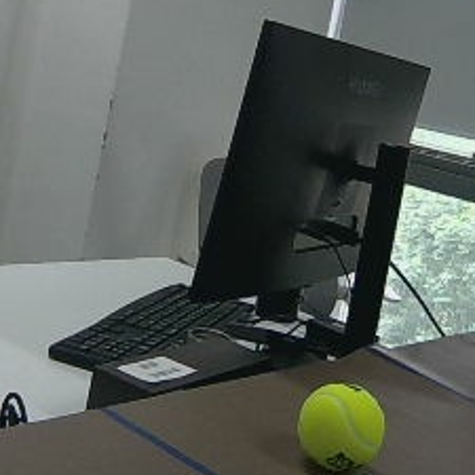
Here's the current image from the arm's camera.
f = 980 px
Assuming the tennis ball stays put, should the monitor be carried down or up in the picture to reach it? Format: JSON

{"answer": "down"}

In the robot's view, is the tennis ball wider than 0.027 metres? Format: JSON

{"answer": true}

Camera-relative depth: does the monitor move closer or farther to get to the tennis ball? Format: JSON

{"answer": "closer"}

which direction does the tennis ball have to move sideways to be centered in the pic? Format: JSON

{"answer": "left"}

Would moving the monitor left or right bring it to the horizontal centre of the image? Format: JSON

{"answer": "left"}

